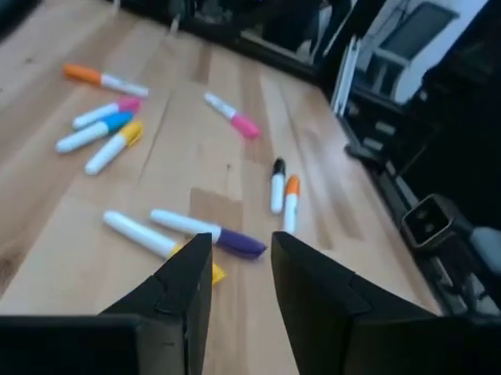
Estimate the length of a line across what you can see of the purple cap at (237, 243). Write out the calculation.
Real span ≈ 3.4 cm
Edge pixels: (219, 235), (261, 254)
Span in pixels = √((261 − 219)² + (254 − 235)²) = 46 px
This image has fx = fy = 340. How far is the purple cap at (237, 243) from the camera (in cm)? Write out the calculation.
Depth = focal length × real span / span in pixels = 340 × 3.4 / 46 = 25.1 cm
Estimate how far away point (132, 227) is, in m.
0.218
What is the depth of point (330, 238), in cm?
30.7
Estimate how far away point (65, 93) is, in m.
0.322
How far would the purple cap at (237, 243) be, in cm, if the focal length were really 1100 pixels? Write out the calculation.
Depth = focal length × real span / span in pixels = 1100 × 3.4 / 46 = 81.3 cm
